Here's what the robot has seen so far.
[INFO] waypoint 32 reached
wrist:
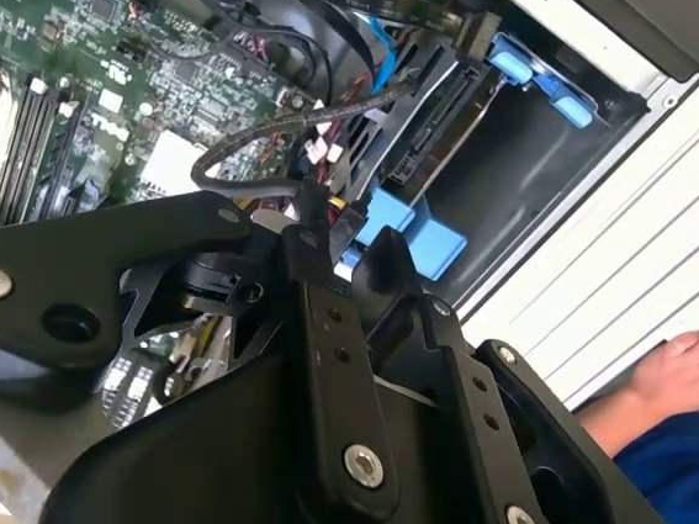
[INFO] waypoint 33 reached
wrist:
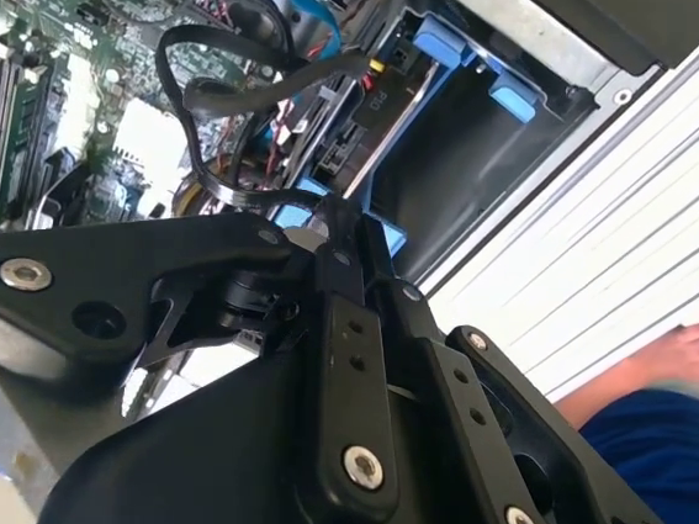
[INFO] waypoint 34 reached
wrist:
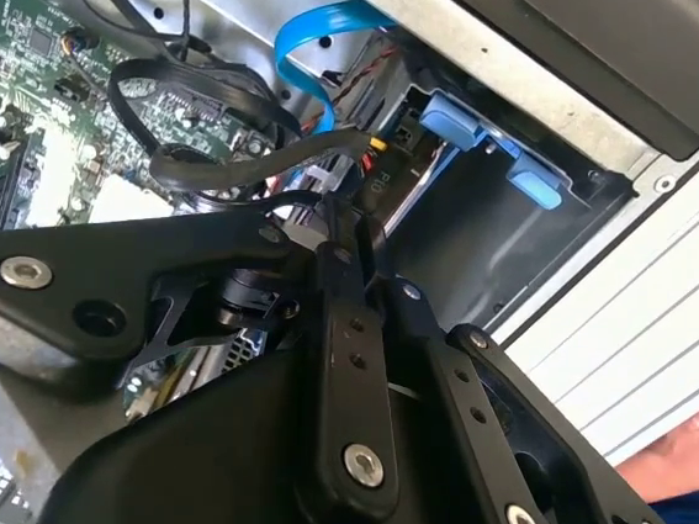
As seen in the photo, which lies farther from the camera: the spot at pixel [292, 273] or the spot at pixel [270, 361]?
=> spot at pixel [292, 273]
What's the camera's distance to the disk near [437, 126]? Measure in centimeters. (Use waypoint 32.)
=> 20.0
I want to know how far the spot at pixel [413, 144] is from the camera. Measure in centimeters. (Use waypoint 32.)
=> 20.5
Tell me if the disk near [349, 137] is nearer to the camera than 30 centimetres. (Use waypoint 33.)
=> Yes.
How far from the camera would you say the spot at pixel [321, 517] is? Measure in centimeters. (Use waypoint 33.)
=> 6.2
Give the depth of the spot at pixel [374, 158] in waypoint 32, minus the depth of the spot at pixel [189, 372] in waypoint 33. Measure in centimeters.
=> -3.8
